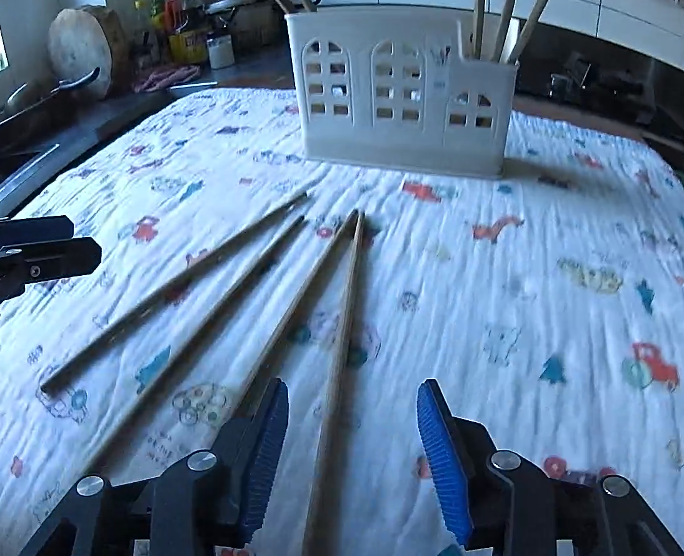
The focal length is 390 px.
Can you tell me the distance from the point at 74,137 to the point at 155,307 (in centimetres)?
67.1

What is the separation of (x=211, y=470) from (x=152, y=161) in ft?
1.410

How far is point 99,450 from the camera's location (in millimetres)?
148

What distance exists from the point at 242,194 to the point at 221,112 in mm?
275

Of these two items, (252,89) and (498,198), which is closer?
(498,198)

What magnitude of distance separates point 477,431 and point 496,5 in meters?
1.185

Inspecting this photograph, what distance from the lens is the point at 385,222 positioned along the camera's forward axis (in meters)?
0.271

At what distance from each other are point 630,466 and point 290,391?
0.173 m

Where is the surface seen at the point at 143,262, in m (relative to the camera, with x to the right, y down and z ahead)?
(-0.147, -0.013, 0.259)

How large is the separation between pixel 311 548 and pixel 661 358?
216mm

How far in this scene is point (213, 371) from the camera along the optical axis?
18.8 centimetres

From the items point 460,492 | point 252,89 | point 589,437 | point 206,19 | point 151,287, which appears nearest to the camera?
point 460,492

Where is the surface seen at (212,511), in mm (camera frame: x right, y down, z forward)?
(-26, 46, 63)

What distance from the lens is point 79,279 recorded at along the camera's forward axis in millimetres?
252

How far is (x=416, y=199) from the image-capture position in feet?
0.979

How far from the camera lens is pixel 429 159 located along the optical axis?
321 mm

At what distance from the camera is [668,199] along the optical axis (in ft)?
1.000

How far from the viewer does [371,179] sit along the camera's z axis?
324mm

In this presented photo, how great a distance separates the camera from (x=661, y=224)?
271 mm

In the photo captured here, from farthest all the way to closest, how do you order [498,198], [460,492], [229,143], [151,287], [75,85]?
[75,85], [229,143], [498,198], [151,287], [460,492]

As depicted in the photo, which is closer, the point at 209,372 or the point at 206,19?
the point at 209,372

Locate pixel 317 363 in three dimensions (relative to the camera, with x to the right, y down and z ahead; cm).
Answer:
(-1.2, 4.3, 18.8)
